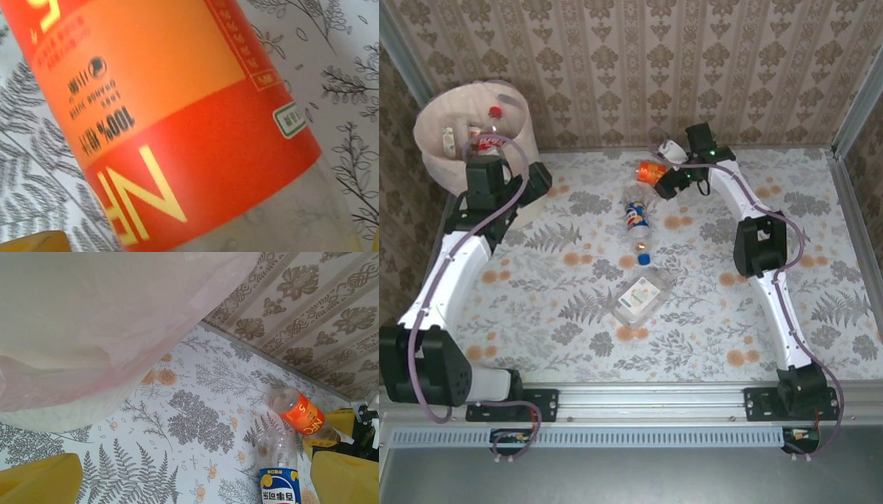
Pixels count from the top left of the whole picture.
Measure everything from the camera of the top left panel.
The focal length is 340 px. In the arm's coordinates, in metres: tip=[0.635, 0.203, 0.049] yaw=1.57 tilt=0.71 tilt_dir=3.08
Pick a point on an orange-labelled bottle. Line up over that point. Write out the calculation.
Orange-labelled bottle: at (155, 99)
Where the gripper would land: (222, 244)
Gap right in the picture ≈ -0.014 m
Gap up in the picture ≈ 0.031 m
Picture right, in the arm's axes = (cos(yaw), sin(yaw)) = (cos(1.57), sin(1.57)) = (0.001, 1.000)
Picture up, in the arm's axes = (-sin(yaw), cos(yaw)) = (-1.000, 0.001)
Move = gap right × picture right + gap up × picture up = -0.014 × (0.001, 1.000) + 0.031 × (-1.000, 0.001) = (-0.031, -0.014) m
Target = tip + move = (0.635, 0.203) + (-0.031, -0.014) = (0.604, 0.189) m
Distance to move = √((-0.031)² + (-0.014)²) = 0.034 m
Lined up before moving (within 0.02 m)? 0.034 ≥ 0.02, so no
